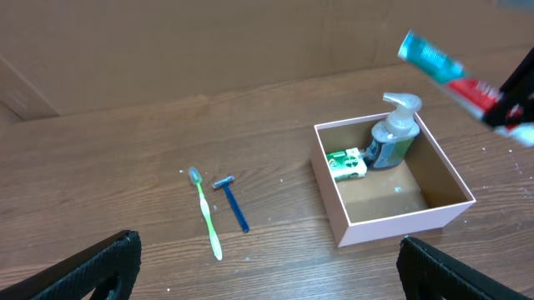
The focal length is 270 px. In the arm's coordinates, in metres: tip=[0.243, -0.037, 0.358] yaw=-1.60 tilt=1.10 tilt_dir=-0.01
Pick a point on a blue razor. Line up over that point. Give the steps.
Blue razor: at (223, 182)
Spot straight below the gripper: below the image
Offset right in the image ~ -0.100 m
Offset up in the image ~ 0.232 m
Image right, in the arm's axes = (cos(yaw), sin(yaw)) = (cos(-1.60), sin(-1.60)) = (-0.029, -1.000)
Image up, in the arm's axes = (-sin(yaw), cos(yaw)) = (1.000, -0.029)
Move = offset right * image right + offset up * image up = -0.100 * (-0.029, -1.000) + 0.232 * (1.000, -0.029) = (0.235, 0.093) m
Target = tip + move = (0.243, -0.037) + (0.235, 0.093) = (0.478, 0.056) m
Distance to move = sqrt(0.235**2 + 0.093**2) = 0.253 m
Already lined up (within 0.02 m)? 0.253 >= 0.02, so no
